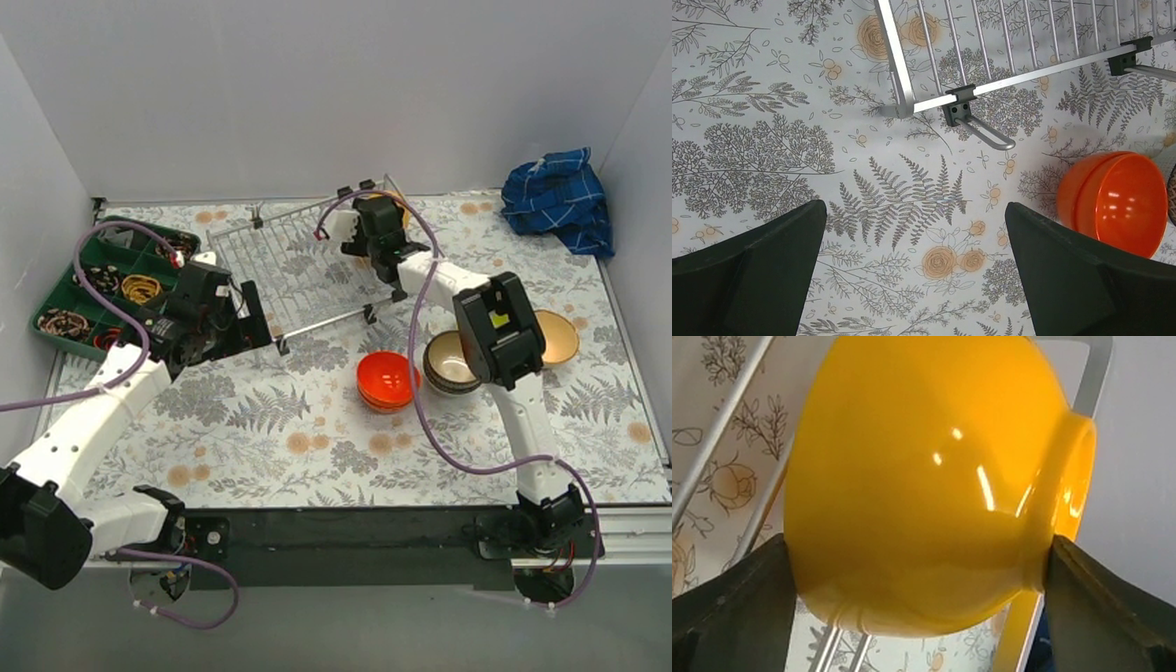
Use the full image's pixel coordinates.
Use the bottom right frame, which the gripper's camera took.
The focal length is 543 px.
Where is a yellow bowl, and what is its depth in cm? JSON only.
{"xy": [927, 457], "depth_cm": 11.9}
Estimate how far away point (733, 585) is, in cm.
10.2
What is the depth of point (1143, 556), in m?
0.387
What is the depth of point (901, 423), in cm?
12.0
